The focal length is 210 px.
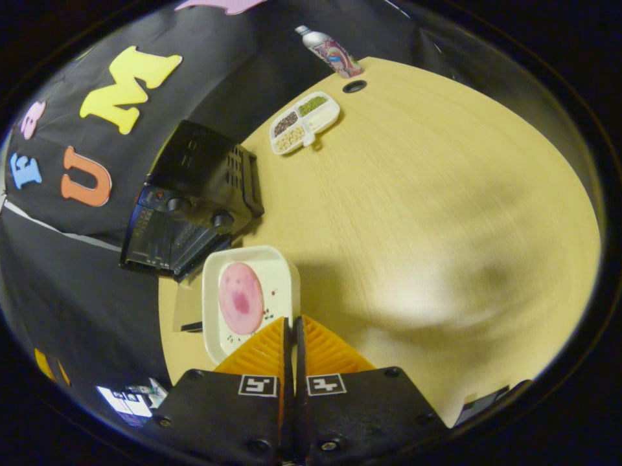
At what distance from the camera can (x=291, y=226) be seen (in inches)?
11.55

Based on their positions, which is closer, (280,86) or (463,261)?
(463,261)

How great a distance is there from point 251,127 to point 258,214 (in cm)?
36.5

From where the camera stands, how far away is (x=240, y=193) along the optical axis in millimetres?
314

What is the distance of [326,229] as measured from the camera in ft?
0.831

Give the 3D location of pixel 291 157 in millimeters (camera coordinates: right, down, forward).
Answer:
(-32, -151, 341)

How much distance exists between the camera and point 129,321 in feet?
2.153

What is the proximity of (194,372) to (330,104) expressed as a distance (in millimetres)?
416

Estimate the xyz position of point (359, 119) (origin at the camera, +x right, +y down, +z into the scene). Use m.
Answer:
(0.079, -0.198, 0.267)

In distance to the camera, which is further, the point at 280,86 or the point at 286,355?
the point at 280,86

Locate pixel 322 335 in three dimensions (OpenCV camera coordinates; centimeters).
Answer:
(0.9, 7.3, 11.5)

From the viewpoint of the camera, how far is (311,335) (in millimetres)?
116

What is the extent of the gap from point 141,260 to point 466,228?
598 mm

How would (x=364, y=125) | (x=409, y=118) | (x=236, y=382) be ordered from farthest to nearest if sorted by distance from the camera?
(x=364, y=125) > (x=409, y=118) > (x=236, y=382)

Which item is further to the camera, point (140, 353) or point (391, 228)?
point (140, 353)

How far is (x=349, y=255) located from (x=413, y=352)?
0.452 feet

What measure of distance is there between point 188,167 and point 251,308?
242 mm

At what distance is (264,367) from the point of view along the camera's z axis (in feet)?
0.264

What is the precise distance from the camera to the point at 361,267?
0.693 ft

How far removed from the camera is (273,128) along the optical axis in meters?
0.398

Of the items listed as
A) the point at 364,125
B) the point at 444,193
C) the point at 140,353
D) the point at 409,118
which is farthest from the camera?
the point at 140,353

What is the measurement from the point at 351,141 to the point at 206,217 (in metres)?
0.246

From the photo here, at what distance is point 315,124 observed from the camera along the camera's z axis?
30.7 cm
